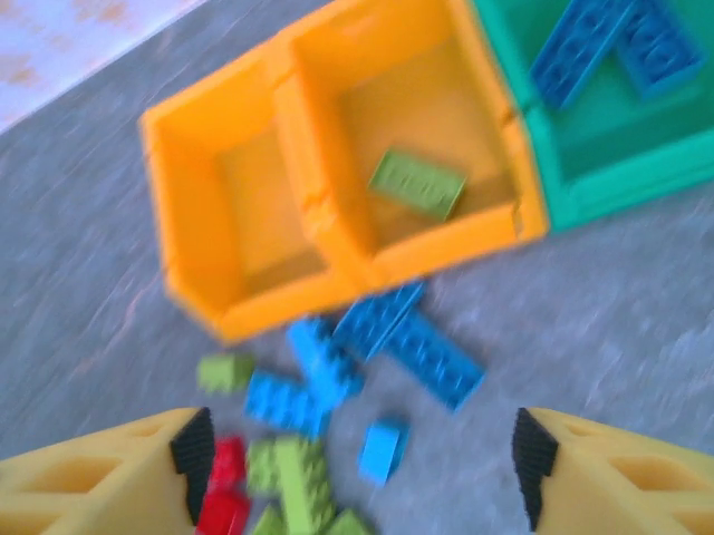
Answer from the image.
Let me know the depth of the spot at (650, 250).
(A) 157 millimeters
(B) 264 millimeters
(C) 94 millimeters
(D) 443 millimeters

B

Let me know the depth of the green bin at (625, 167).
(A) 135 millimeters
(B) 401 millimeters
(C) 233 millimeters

C

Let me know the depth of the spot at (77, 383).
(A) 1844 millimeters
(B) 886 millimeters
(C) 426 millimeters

C

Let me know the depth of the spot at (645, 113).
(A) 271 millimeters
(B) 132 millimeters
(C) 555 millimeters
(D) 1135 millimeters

A

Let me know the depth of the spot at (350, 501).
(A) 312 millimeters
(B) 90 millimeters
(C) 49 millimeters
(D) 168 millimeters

A

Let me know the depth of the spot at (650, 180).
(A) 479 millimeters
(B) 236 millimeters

B

